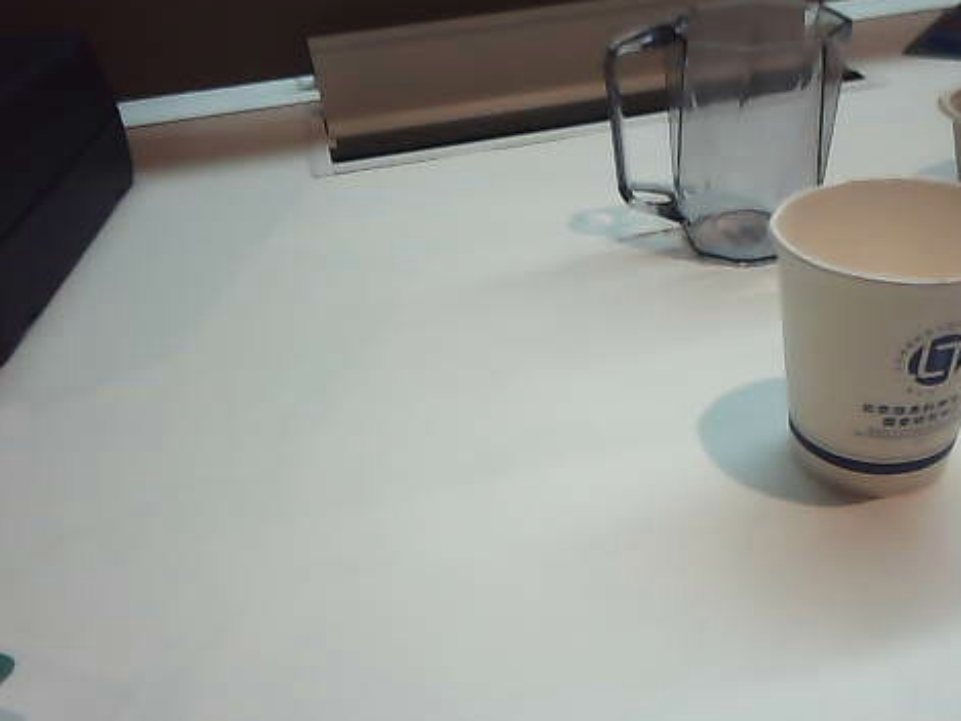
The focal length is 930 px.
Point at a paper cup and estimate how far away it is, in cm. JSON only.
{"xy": [904, 337], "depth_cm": 27.2}
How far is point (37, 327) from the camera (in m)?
0.447
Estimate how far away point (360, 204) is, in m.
0.542
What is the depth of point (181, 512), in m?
0.330
